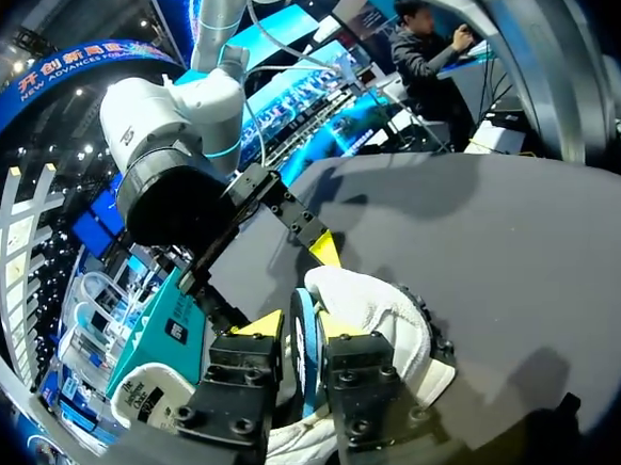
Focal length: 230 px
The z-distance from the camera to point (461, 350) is 12.6 cm.
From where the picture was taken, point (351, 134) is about 223.3 cm away.
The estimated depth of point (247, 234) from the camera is 84.3 cm.
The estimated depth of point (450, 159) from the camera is 28.9 cm.
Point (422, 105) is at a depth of 111.4 cm.
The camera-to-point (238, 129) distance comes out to 30.0 cm.
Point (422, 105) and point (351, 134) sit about 117.5 cm from each other.
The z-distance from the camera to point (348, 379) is 6.3 cm.
